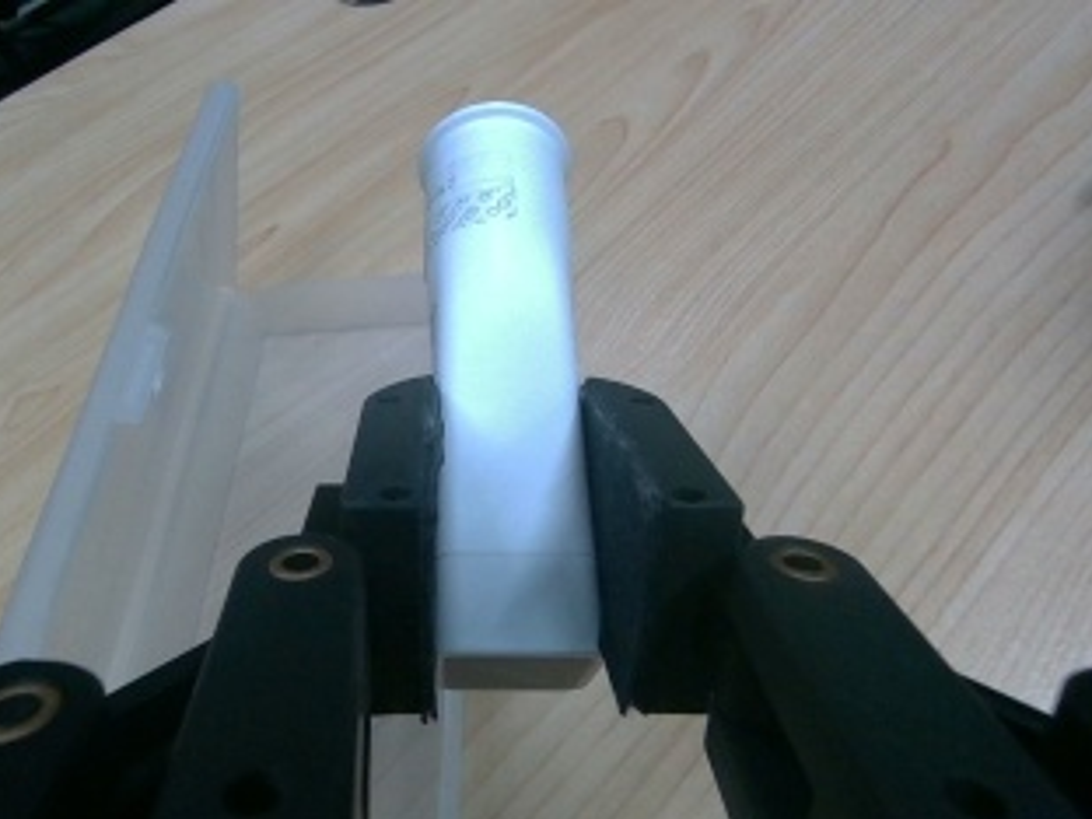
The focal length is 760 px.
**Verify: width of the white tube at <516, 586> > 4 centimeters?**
nope

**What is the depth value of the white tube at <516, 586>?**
Roughly 9 centimeters.

